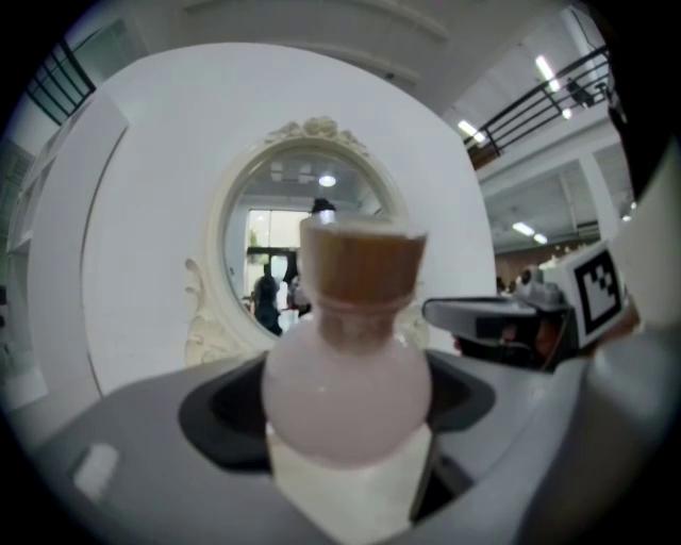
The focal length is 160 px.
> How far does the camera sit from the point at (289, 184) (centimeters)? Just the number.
38.7
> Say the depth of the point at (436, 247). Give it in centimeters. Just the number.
50.6
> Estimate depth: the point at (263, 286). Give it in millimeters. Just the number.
353
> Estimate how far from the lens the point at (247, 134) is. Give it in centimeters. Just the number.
32.7
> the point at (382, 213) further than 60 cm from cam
no
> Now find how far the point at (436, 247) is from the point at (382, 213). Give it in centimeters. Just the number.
23.2
